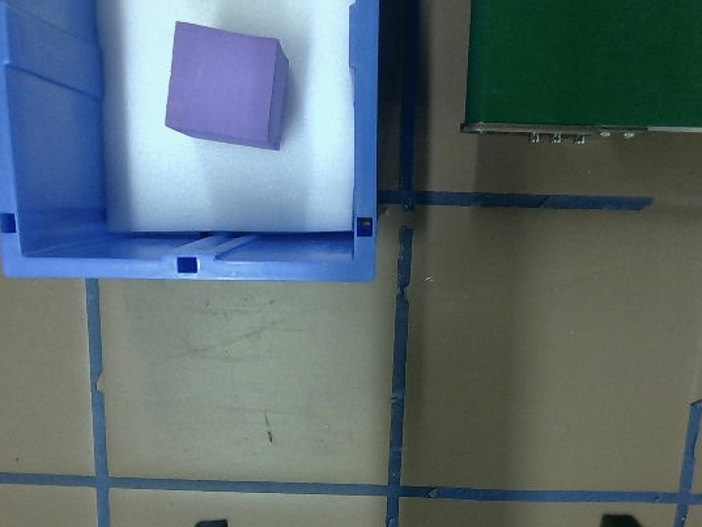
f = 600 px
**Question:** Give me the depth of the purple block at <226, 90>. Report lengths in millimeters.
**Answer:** 354 millimeters.

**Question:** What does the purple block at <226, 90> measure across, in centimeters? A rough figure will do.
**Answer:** 7 centimeters.

